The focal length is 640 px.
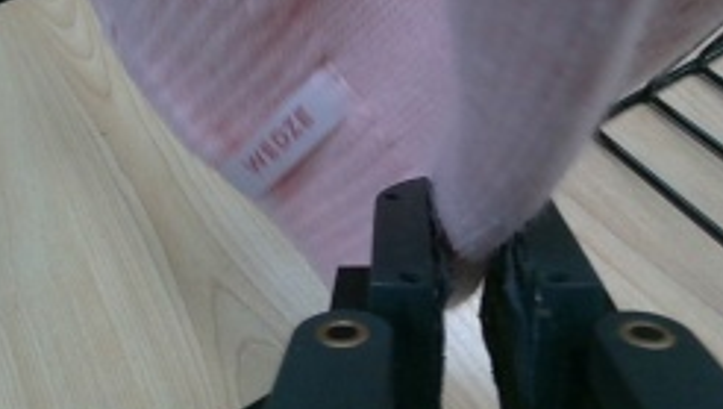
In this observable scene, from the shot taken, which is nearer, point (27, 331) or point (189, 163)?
point (27, 331)

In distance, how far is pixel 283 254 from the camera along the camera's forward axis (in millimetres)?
254

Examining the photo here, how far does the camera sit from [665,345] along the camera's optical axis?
0.217 ft

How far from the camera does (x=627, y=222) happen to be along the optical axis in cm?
23.5

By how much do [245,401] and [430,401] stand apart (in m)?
0.152

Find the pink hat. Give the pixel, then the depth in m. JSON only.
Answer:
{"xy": [474, 236], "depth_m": 0.093}

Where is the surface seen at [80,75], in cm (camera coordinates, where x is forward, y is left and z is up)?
(35.2, 15.0, 7.0)

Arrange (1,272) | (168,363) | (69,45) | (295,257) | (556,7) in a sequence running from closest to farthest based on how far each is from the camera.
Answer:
1. (556,7)
2. (168,363)
3. (295,257)
4. (1,272)
5. (69,45)

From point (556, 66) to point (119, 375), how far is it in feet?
0.691

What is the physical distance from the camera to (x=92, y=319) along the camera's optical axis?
0.818 feet

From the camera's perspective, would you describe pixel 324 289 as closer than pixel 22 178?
Yes

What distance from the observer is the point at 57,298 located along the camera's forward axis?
258mm

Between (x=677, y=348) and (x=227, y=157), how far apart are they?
128 mm

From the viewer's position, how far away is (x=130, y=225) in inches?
10.90

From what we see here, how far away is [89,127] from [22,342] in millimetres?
117

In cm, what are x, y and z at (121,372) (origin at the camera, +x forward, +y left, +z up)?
(23.3, 8.4, -5.9)

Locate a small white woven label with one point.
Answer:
(292, 130)

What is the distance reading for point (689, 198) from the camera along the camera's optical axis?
23.7 centimetres

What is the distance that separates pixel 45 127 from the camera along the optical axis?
12.93 inches
